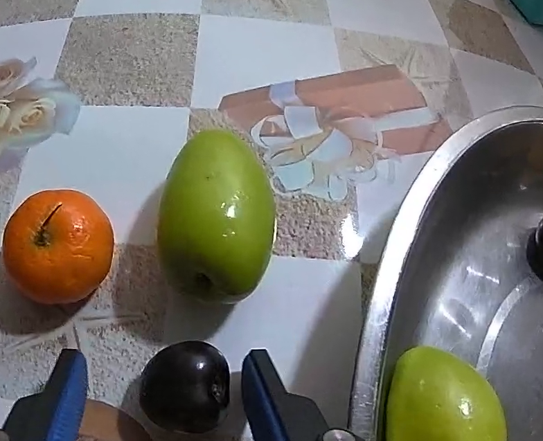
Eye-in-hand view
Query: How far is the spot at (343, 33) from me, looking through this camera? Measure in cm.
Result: About 20.0 cm.
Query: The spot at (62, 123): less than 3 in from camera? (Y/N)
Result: N.
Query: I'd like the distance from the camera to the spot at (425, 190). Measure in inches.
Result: About 5.0 in.
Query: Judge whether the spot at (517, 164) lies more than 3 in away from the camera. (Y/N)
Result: Y.
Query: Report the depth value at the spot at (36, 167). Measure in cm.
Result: About 15.0 cm.
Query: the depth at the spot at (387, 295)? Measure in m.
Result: About 0.113 m.
